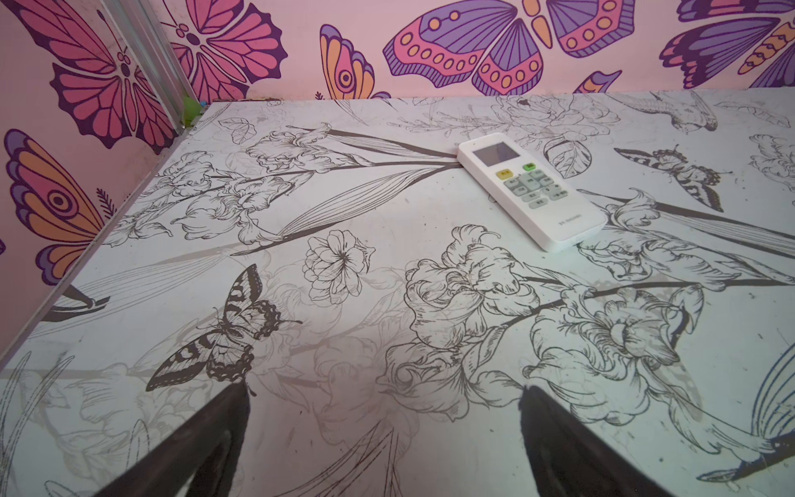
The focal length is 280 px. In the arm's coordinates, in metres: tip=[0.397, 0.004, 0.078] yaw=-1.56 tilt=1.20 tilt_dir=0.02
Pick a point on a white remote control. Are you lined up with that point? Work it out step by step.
White remote control: at (550, 209)
Going straight down, the gripper lands at: (383, 442)
Offset right in the picture ≈ 0.135 m
Offset up in the picture ≈ 0.139 m
Picture right, in the arm's axes = (cos(yaw), sin(yaw)) = (cos(-1.56), sin(-1.56)) = (0.011, -1.000)
Picture up, in the arm's axes = (-sin(yaw), cos(yaw)) = (1.000, 0.011)
Move = offset right × picture right + offset up × picture up = 0.135 × (0.011, -1.000) + 0.139 × (1.000, 0.011) = (0.140, -0.133) m
Target = tip + move = (0.397, 0.004) + (0.140, -0.133) = (0.537, -0.129) m
Distance to move = √(0.140² + (-0.133)²) = 0.193 m
Lined up (within 0.02 m)? 0.193 ≥ 0.02, so no
